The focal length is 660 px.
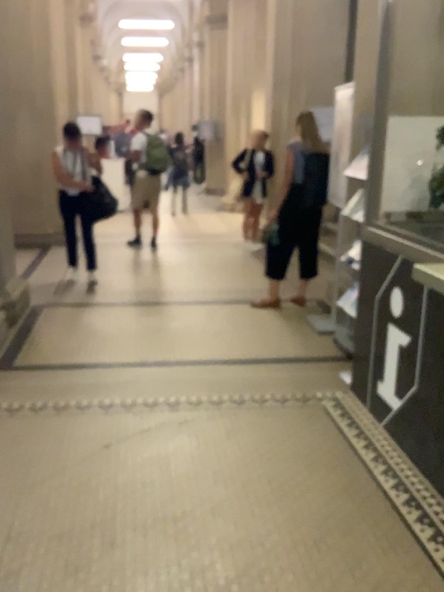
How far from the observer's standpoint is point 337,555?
2.38 metres

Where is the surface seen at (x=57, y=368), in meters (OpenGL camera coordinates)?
(-1.07, -0.47, -4.28)

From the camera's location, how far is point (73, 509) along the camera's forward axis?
8.66 feet

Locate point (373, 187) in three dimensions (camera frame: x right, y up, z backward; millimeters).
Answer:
(1024, 730, -4533)

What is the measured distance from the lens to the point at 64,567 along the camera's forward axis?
7.45 ft

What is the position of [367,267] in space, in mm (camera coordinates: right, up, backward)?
(822, 162, -3776)

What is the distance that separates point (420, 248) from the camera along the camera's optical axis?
9.92 feet

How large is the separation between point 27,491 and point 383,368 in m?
1.89

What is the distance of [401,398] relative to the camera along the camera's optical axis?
325cm

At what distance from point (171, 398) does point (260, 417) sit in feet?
1.80

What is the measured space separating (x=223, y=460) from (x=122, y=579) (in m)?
0.97

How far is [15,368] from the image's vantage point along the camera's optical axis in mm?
4262

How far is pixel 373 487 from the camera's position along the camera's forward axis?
2.86 metres

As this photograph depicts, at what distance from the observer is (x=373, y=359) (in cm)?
374

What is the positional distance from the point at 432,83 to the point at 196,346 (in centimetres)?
237

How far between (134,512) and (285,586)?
0.71 metres

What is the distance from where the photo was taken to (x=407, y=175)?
12.1ft
